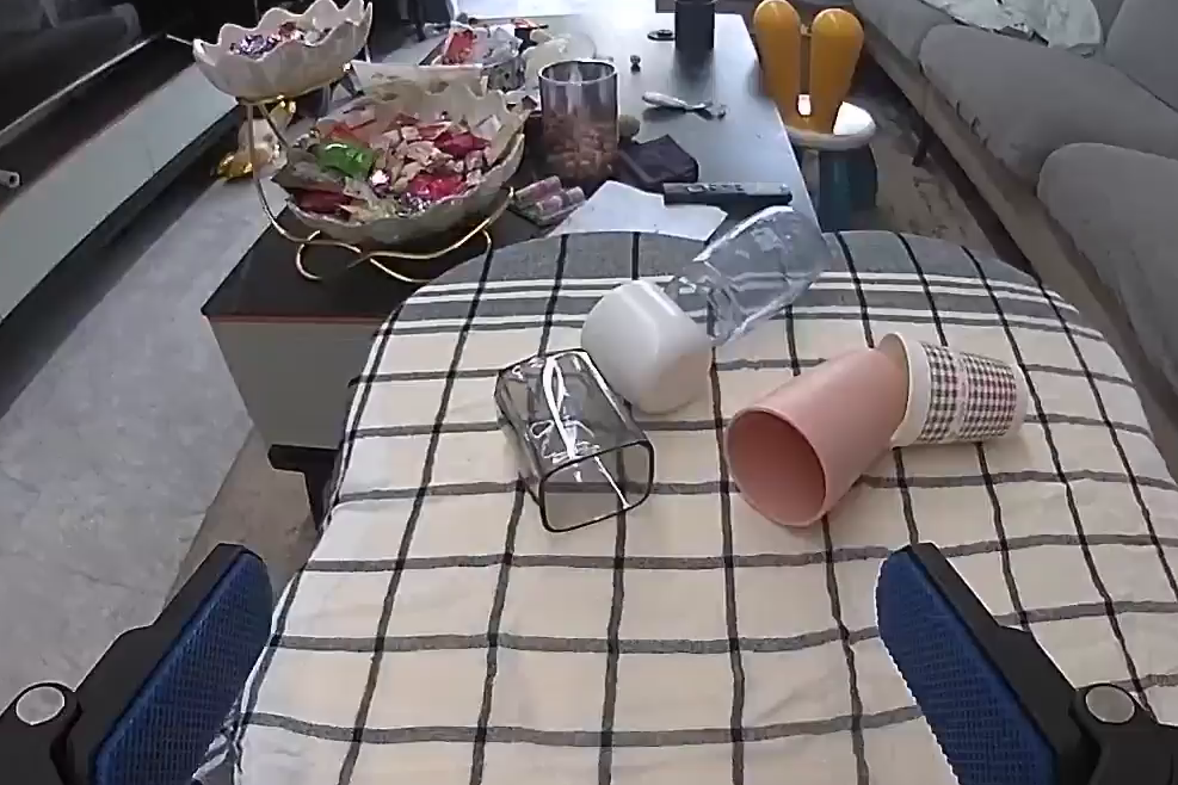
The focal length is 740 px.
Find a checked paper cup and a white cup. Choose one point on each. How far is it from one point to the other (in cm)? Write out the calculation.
Checked paper cup: pixel (963, 393), depth ≈ 38.6 cm
White cup: pixel (649, 345), depth ≈ 43.6 cm
Offset across the image ≈ 18.5 cm
Depth offset = 43.6 − 38.6 = 5.0 cm
Total distance = √(offset across the image² + depth offset²) = √(18.5² + 5.0²) = 19.2 cm
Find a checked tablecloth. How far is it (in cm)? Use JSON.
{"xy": [583, 703], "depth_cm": 31.4}
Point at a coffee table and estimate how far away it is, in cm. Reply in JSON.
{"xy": [702, 92], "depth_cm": 116.8}
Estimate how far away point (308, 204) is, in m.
0.715
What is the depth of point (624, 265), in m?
0.595
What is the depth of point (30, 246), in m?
1.244
